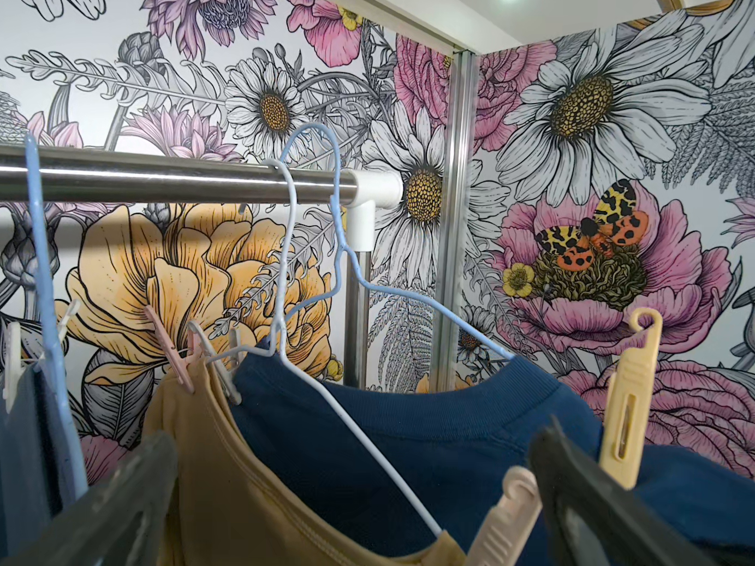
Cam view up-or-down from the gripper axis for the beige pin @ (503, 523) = Down
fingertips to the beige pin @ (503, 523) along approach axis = 0.8 centimetres
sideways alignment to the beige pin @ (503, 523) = Right by 4.8 centimetres
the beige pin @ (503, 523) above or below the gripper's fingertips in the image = Below
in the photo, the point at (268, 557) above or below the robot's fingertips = Below
